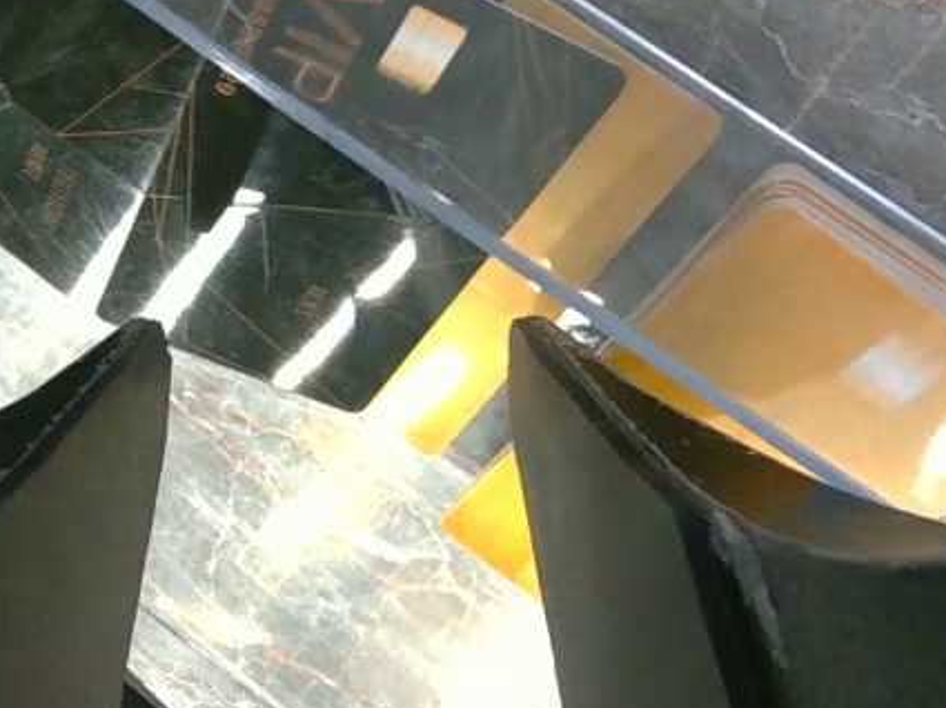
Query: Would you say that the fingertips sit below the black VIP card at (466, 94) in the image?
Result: yes
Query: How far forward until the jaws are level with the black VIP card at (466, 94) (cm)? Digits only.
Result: 2.0
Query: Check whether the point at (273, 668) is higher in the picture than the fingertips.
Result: no
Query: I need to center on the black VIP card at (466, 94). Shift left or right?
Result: right
